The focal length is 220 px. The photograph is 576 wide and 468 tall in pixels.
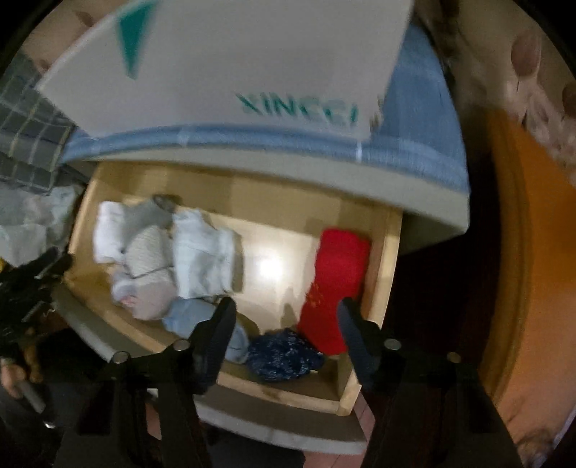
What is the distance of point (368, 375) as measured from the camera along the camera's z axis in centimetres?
7.0

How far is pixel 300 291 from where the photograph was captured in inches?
10.28

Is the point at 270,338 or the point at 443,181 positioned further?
the point at 270,338

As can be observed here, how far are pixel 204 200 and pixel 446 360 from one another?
0.315 meters

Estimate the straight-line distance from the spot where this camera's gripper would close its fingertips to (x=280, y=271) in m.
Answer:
0.139

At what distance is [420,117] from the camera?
0.140 metres

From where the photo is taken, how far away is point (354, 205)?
0.280 meters

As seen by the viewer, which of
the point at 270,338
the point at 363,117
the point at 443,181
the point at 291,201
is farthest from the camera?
the point at 291,201

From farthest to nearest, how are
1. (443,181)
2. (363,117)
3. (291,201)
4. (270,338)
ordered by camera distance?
(291,201), (270,338), (443,181), (363,117)

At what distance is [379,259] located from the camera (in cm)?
19.5

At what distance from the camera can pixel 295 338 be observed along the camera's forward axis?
8.14 inches

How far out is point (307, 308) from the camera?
0.217 meters

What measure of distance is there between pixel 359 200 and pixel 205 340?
25.9 centimetres

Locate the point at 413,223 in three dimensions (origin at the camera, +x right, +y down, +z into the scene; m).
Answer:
(0.121, -0.021, 0.189)

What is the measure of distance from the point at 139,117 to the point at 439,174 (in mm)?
235

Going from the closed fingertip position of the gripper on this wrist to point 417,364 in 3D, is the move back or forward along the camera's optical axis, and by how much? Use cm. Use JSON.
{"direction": "back", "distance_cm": 6.7}

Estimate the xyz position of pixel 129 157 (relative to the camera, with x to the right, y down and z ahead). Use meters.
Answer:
(-0.147, -0.081, 0.154)

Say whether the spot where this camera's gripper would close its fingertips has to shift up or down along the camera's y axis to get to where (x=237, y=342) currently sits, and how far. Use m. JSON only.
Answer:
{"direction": "down", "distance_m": 0.065}

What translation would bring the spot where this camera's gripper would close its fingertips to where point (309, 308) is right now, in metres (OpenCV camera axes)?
(0.021, 0.027, 0.086)

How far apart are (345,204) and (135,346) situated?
0.311m

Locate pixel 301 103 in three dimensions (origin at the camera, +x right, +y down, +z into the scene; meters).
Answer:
(0.007, -0.076, 0.101)

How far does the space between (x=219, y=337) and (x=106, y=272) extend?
1.127 feet

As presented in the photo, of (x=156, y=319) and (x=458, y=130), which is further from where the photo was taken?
(x=156, y=319)

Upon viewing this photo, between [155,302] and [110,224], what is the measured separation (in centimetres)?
15.0

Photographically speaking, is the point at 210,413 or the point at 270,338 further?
the point at 270,338

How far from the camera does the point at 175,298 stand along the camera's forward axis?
0.237 m

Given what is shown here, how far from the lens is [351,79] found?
7.6 centimetres
